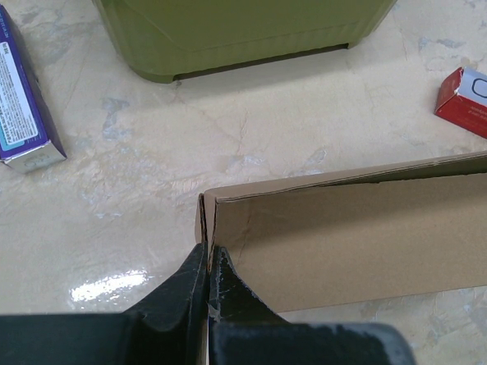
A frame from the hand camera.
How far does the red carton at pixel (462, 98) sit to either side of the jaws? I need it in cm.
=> 28.1 cm right to line up with the red carton at pixel (462, 98).
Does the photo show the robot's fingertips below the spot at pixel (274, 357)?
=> No.
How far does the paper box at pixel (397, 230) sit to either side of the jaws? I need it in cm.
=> 9.9 cm right to line up with the paper box at pixel (397, 230).
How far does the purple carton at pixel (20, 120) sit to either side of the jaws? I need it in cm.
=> 19.6 cm left to line up with the purple carton at pixel (20, 120).
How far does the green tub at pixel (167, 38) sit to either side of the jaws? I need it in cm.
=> 5.0 cm left to line up with the green tub at pixel (167, 38).
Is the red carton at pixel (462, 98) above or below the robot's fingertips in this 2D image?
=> In the 2D image, the red carton at pixel (462, 98) is above the robot's fingertips.
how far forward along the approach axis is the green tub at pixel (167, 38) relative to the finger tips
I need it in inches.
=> 9.4 in along the approach axis.
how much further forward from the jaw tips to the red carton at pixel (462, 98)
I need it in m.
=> The red carton at pixel (462, 98): 0.251 m.
